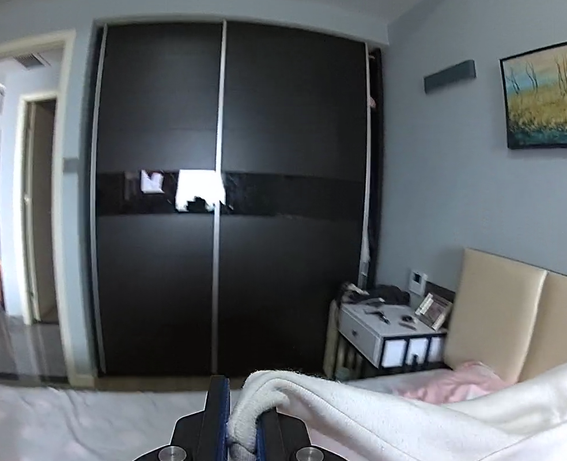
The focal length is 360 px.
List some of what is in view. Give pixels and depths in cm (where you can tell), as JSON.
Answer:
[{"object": "black wardrobe", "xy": [227, 191], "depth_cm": 200.3}, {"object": "white fleece garment", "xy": [457, 433]}, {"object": "nightstand", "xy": [387, 336], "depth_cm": 144.8}, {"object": "beige headboard", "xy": [509, 306], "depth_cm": 113.0}, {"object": "white sheet", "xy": [77, 422], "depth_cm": 80.2}]

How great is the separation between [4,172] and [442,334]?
353.2 centimetres

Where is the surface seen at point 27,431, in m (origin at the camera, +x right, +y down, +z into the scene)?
(-0.721, 0.544, 0.690)

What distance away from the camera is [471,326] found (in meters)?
1.305

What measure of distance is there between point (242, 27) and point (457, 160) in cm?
148.7

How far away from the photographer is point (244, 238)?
6.592ft

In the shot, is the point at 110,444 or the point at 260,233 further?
the point at 260,233

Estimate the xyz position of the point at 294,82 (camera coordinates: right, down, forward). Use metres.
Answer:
(0.087, -0.931, 2.094)

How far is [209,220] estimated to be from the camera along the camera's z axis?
1.963m

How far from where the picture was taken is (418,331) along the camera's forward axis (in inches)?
59.27

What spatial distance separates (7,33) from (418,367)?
307.5 centimetres

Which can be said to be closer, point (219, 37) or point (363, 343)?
point (363, 343)

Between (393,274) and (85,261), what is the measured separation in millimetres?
1793

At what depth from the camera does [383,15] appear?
2.069 meters

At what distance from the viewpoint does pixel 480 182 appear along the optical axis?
145.9 cm

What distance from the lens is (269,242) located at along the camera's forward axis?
2044 millimetres

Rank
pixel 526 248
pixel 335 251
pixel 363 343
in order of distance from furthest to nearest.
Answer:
pixel 335 251, pixel 363 343, pixel 526 248

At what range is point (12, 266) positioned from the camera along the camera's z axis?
8.109 ft
